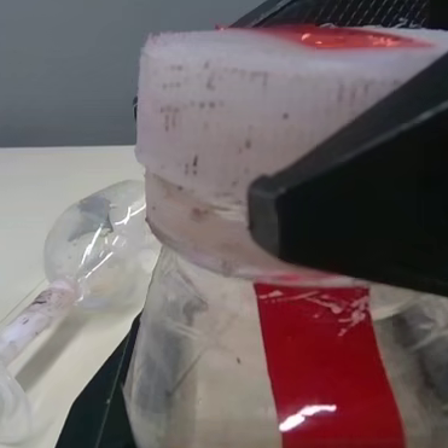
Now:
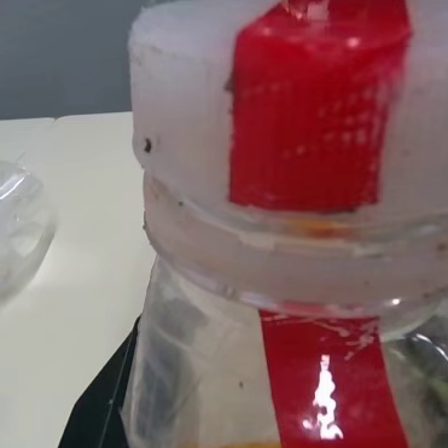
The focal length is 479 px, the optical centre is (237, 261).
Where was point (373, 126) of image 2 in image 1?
moved
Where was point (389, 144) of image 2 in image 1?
moved
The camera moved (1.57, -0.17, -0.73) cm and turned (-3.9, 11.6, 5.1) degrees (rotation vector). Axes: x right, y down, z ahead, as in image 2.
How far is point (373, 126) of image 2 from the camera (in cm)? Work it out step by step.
In image 1: it moved, so can't triangulate
Depth ≈ 7.6 cm
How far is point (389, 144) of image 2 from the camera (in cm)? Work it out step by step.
In image 1: it moved, so can't triangulate
Depth ≈ 7.8 cm
